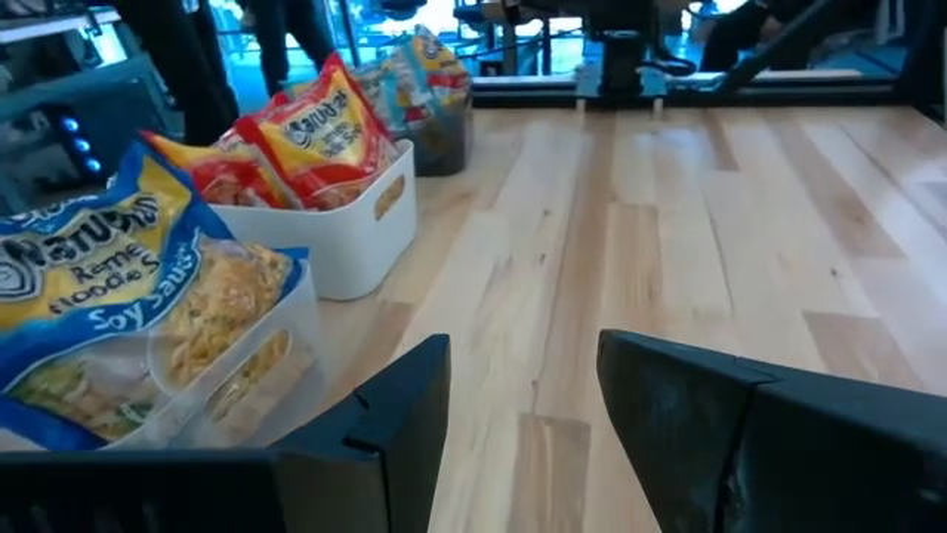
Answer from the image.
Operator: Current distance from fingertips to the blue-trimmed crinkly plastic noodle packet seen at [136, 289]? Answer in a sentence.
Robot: Distance from the claw tips to the blue-trimmed crinkly plastic noodle packet seen at [136, 289] is estimated at 18.2 cm.
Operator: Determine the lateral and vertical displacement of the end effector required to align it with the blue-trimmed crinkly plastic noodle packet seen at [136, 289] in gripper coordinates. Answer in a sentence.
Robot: The sideways and vertical offset from the gripper's axis to the blue-trimmed crinkly plastic noodle packet seen at [136, 289] is 15.7 cm to the left and 2.1 cm down.
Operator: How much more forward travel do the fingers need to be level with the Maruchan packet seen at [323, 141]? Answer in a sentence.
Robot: In the pointing direction, the distance still to close between the jaws and the Maruchan packet seen at [323, 141] is 25.4 cm.
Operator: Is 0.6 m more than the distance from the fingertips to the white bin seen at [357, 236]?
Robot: yes
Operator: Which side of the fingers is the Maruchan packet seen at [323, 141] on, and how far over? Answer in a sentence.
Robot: The sideways correction needed to align the end effector with the Maruchan packet seen at [323, 141] is 12.1 cm to the left.
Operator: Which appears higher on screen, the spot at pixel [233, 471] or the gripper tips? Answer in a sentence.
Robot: In the frame, the gripper tips appear higher than the spot at pixel [233, 471].
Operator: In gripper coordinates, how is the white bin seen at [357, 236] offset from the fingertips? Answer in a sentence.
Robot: Measured from the fingertips in the tool frame, the white bin seen at [357, 236] lies 9.6 cm to the left, 3.7 cm down and 22.9 cm forward.
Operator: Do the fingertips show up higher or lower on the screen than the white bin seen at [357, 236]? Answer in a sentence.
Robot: In the image, the fingertips appear lower than the white bin seen at [357, 236].
